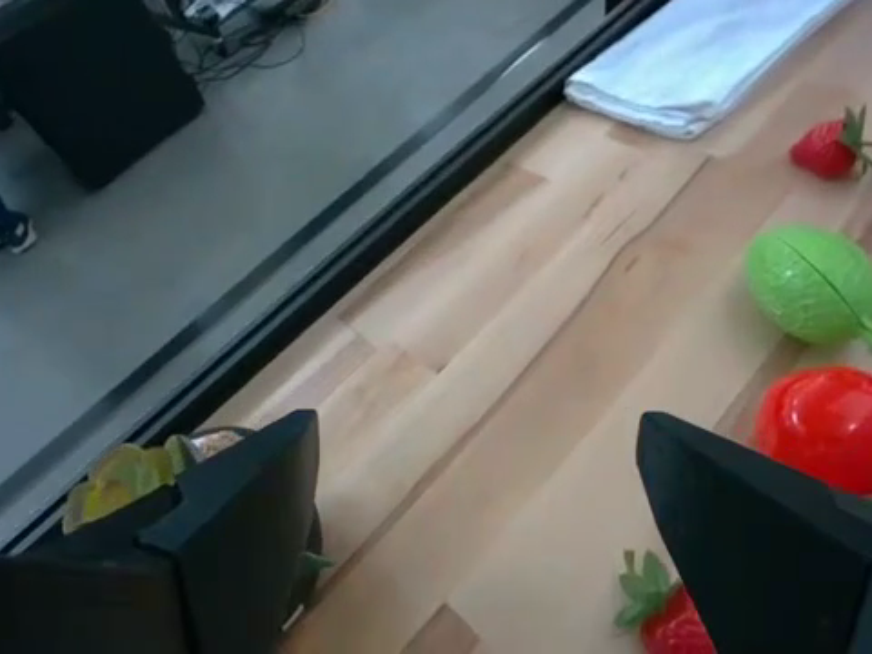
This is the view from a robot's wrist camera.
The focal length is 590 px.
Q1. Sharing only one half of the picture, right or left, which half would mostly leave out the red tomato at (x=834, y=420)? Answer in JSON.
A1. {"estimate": "left"}

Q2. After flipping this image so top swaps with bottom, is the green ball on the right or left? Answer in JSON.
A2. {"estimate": "right"}

